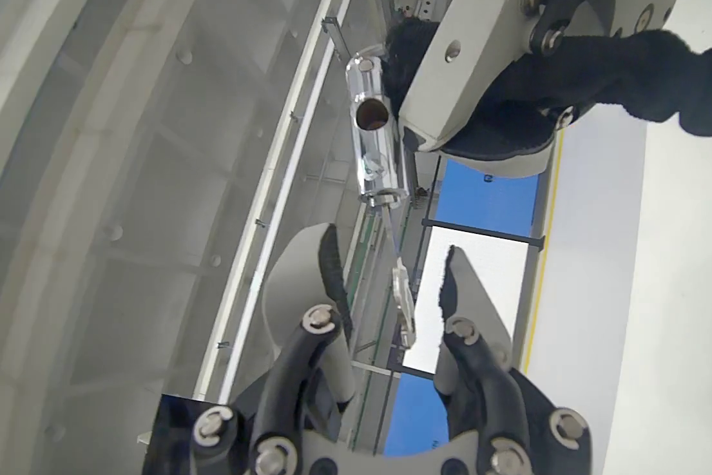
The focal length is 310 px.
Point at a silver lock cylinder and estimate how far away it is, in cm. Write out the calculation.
Position in the image: (370, 124)
Opposite edges: (366, 49), (386, 204)
Size in pixels = sqrt((386 - 366)^2 + (204 - 49)^2) = 156 px
Real size: about 5.9 cm
Depth = focal length * real size / size in pixels = 310 * 5.9 / 156 = 11.7 cm
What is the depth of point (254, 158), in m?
4.269
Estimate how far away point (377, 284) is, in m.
5.889
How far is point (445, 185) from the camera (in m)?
3.103
